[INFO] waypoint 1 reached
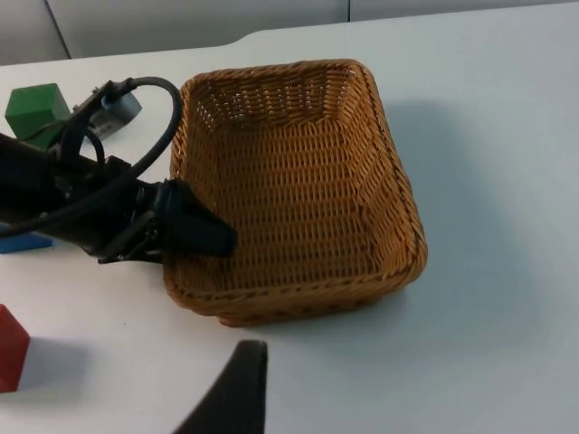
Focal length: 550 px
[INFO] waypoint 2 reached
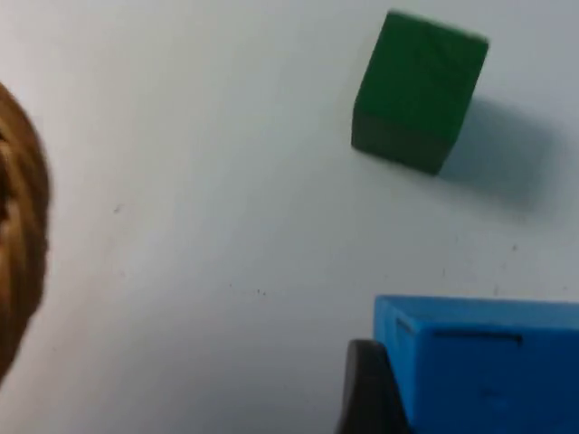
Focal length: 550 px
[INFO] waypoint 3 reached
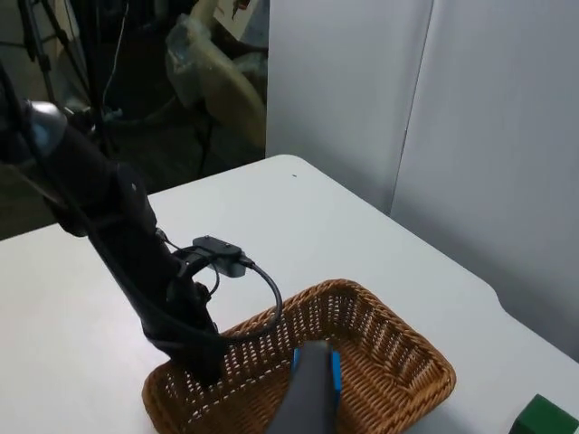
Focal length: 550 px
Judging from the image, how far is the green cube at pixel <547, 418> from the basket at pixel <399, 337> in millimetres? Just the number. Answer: 172
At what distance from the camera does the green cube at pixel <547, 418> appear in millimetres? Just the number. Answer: 582
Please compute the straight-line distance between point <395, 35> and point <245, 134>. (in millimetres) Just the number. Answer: 1263
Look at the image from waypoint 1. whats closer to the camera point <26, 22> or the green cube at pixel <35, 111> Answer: green cube at pixel <35, 111>
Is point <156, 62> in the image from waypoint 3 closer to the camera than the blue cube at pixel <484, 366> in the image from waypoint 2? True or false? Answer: false
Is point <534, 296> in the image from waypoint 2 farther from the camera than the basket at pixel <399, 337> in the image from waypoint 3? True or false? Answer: false
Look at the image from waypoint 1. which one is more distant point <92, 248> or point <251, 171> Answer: point <251, 171>
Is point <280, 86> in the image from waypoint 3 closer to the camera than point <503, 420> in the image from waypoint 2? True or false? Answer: false
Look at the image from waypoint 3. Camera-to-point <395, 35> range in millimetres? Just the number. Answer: 880
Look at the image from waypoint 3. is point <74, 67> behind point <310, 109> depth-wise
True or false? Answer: true
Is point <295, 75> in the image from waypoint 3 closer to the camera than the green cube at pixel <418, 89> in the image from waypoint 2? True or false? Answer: false
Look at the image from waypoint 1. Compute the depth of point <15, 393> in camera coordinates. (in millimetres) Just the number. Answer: 430
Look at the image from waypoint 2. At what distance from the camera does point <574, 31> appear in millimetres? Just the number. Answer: 295
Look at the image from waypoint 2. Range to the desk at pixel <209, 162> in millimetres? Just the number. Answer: 305
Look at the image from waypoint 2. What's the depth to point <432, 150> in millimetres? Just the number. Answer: 260
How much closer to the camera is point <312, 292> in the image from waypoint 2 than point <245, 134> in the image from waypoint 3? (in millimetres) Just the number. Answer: 1806
